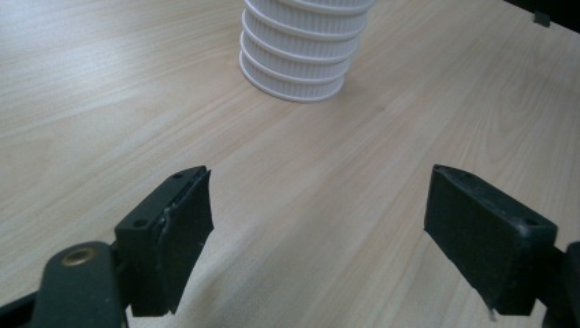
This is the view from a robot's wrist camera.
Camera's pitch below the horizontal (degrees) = 50
